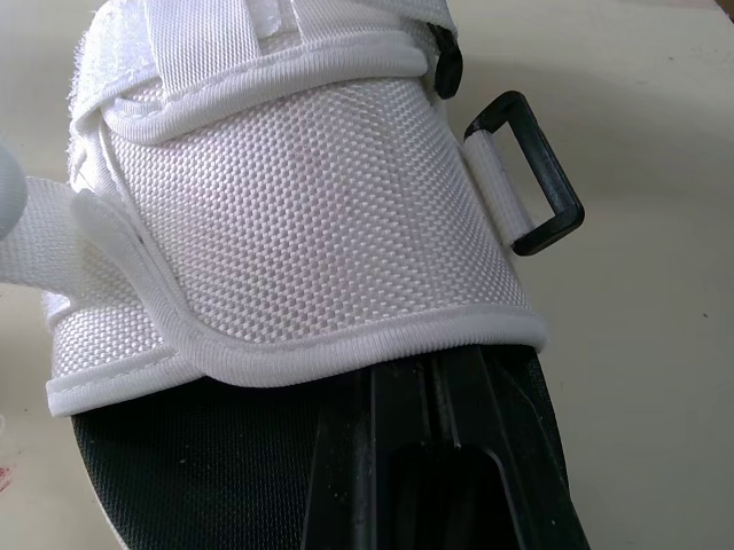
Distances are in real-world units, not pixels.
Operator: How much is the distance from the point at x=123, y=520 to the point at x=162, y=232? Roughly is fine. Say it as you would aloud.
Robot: Two inches.
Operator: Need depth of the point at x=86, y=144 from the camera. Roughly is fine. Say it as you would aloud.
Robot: Three inches.
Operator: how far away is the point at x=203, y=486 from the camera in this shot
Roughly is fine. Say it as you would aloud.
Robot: Three inches.
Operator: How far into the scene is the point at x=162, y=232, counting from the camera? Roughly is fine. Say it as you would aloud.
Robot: Three inches.
